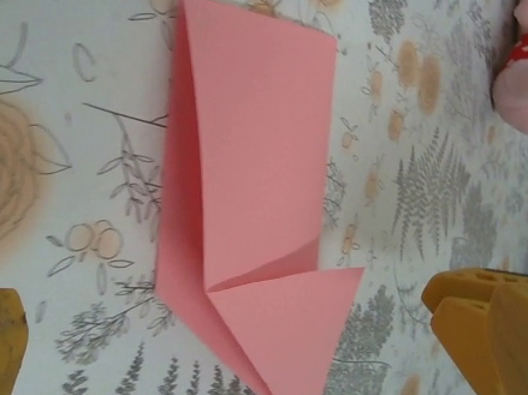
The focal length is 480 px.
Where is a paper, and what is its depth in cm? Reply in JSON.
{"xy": [241, 280], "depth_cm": 17.9}
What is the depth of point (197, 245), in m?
0.17
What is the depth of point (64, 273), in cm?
13.3
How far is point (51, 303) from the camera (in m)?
0.13
